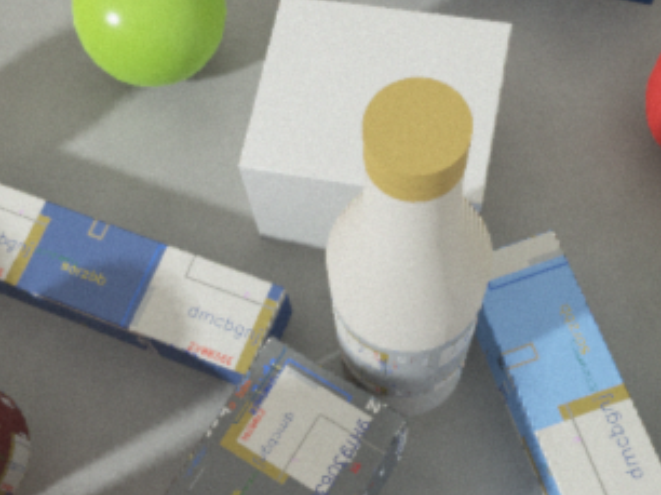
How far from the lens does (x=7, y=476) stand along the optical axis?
43.9 centimetres

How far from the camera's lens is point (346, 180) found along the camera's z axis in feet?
1.373

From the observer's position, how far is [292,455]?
0.381 m

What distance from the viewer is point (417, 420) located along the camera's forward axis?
18.17 inches

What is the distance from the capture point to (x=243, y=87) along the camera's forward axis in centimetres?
53.9

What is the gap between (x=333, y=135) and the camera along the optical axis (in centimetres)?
42.7

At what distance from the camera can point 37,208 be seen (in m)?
0.476

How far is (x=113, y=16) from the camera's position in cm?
48.0

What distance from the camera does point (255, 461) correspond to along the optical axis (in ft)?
1.249
